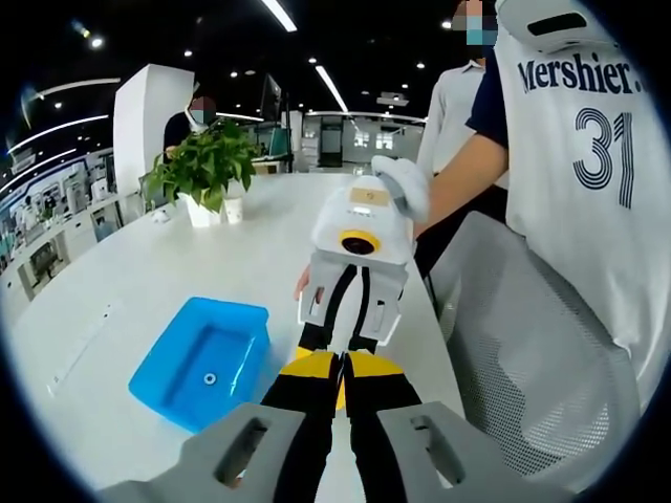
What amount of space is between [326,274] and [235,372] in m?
0.17

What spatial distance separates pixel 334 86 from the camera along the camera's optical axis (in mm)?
3855

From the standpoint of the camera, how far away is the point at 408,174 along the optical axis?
14.7 centimetres

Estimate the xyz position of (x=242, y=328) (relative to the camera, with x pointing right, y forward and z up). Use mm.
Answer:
(-127, 261, -101)

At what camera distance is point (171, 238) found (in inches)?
21.41

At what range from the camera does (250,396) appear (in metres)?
0.18

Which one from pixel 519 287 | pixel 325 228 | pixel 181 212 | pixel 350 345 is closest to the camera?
pixel 325 228

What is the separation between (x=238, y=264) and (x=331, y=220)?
35.7 centimetres

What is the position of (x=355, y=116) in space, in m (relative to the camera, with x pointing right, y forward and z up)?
(0.436, 4.789, 3.391)

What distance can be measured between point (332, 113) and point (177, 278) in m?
5.64

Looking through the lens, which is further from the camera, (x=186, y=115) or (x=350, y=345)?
(x=186, y=115)

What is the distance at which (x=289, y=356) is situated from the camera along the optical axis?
245mm

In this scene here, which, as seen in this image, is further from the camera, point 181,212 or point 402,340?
point 181,212

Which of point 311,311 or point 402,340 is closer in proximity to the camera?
point 311,311

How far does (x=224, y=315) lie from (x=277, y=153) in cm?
168.3

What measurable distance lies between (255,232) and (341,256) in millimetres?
472

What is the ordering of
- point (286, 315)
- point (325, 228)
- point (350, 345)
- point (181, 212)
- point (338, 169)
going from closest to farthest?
point (325, 228), point (350, 345), point (286, 315), point (181, 212), point (338, 169)

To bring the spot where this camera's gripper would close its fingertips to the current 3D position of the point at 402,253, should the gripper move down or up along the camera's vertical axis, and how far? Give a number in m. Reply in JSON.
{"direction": "up", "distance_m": 0.058}

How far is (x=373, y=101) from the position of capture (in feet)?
14.77

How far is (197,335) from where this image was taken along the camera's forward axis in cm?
24.4

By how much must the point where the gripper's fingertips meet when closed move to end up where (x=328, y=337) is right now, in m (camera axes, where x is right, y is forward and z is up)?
(-0.012, 0.058, -0.013)

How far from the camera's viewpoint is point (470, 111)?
0.42m

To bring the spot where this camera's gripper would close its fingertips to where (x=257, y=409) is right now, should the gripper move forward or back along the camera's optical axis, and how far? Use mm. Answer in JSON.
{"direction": "back", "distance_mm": 64}

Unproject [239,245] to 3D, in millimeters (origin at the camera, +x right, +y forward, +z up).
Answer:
(-246, 512, 16)

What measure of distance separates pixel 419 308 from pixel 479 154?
25.8cm

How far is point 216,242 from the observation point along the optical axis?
524 mm

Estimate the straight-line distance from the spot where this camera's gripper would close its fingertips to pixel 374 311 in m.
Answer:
0.07
